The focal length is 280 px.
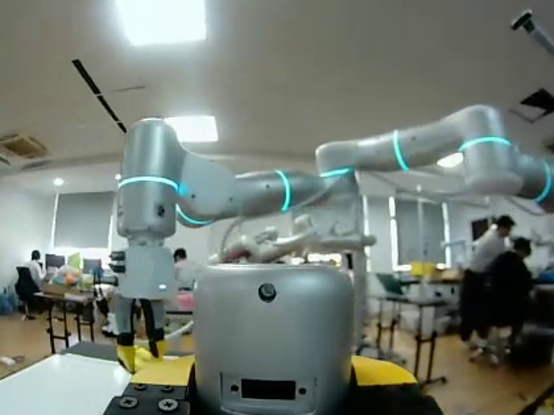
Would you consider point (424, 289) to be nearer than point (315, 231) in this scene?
No

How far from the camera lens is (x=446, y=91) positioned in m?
2.29

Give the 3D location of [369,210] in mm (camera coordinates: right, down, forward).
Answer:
(1786, 27, 5183)

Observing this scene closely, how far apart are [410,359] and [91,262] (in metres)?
5.05

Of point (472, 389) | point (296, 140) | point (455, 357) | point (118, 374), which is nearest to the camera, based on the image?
point (118, 374)

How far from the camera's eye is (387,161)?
24.22 inches

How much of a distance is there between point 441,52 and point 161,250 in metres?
2.51

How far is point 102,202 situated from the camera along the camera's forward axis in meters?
4.45

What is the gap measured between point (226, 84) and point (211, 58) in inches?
15.86

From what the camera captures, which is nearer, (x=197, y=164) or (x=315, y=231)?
(x=197, y=164)

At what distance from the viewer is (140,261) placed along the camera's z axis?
0.35 metres

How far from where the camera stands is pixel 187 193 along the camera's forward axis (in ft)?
1.43

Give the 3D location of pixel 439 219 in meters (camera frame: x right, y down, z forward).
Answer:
(3.097, 0.154, 4.685)

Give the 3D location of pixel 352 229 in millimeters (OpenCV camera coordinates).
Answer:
(593, 169, 2128)

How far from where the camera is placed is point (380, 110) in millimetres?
2830

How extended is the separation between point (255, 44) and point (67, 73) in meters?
1.71

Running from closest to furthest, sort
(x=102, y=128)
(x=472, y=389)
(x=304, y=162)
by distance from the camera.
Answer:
1. (x=472, y=389)
2. (x=102, y=128)
3. (x=304, y=162)

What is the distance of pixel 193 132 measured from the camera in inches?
129.27

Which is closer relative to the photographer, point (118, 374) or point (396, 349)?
point (118, 374)

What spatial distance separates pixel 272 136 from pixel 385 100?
4.963 feet

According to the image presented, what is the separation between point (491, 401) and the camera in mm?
1138

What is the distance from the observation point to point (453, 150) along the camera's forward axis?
1.665 feet

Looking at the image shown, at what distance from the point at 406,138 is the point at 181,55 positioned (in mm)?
2107
